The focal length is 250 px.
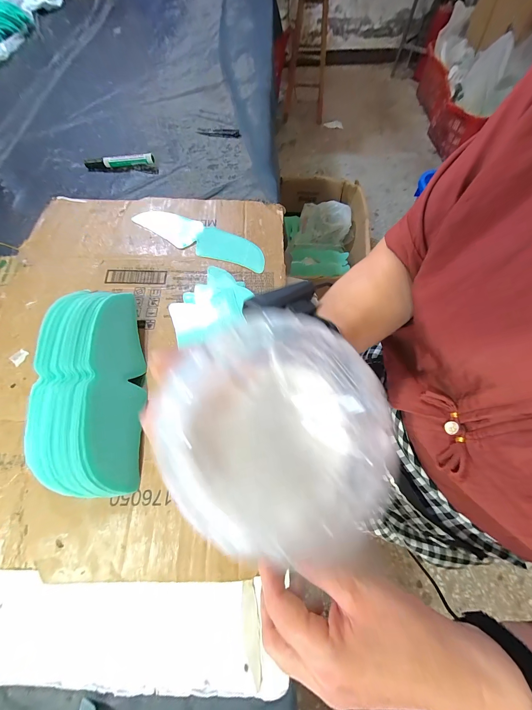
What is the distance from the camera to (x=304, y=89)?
169.5cm

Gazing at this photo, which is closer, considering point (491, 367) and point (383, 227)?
point (491, 367)

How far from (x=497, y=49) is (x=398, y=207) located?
0.746 m

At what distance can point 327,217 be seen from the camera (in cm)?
106.6

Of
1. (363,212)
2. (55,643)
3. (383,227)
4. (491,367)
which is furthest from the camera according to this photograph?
(383,227)

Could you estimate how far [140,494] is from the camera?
26.2 cm

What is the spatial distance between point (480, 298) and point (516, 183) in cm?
6.6

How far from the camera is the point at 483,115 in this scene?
1.224 meters

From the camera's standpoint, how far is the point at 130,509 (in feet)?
0.844

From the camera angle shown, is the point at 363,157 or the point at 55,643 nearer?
the point at 55,643

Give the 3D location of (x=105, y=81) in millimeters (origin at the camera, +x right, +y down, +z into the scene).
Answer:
(-420, -714, 645)

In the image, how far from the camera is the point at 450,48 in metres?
1.445

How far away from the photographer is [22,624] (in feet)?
0.763

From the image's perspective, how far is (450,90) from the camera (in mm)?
1325

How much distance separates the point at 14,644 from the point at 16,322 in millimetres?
353

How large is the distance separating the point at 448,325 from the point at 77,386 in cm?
34.8

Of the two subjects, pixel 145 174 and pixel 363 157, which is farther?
pixel 363 157

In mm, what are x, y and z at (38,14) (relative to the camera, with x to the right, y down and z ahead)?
(-809, -1212, 879)

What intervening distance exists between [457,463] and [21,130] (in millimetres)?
1014

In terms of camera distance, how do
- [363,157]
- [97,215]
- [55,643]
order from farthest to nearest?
[363,157] > [97,215] > [55,643]

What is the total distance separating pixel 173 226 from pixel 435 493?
20.25 inches

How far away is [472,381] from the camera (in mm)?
178

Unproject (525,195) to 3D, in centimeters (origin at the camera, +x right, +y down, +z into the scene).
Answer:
(14.8, -9.1, 14.1)
